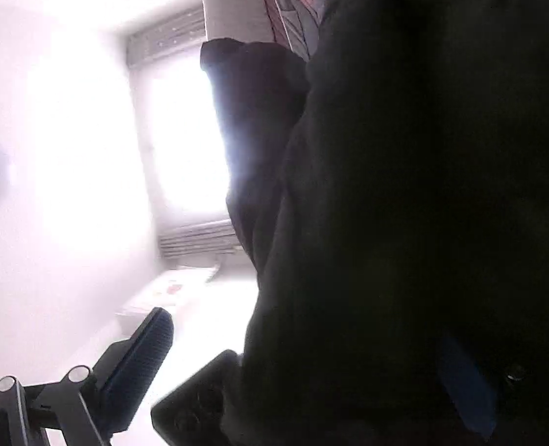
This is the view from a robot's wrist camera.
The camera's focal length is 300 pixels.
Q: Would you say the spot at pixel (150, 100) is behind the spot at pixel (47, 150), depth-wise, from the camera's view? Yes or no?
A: Yes
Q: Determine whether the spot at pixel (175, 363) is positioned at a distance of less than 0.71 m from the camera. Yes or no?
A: No
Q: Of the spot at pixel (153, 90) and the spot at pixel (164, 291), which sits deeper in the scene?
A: The spot at pixel (153, 90) lies farther out.
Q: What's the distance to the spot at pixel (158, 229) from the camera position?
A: Roughly 3.00 m.
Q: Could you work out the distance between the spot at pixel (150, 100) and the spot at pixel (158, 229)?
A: Around 1.34 m.
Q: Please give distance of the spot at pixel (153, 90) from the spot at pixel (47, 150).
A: Around 1.34 m, point to point.
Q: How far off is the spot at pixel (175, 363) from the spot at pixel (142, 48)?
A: The distance is about 2.91 m.
